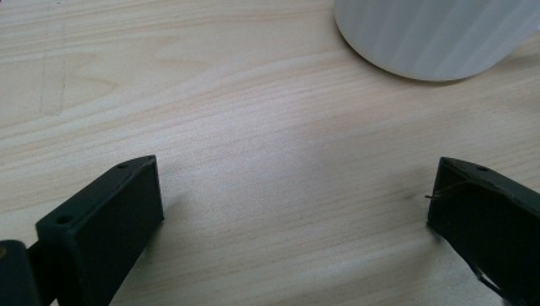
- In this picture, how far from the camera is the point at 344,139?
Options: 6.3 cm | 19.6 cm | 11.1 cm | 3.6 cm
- 11.1 cm
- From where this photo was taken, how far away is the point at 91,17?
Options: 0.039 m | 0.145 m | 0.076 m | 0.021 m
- 0.145 m
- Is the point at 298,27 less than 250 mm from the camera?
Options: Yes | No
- Yes
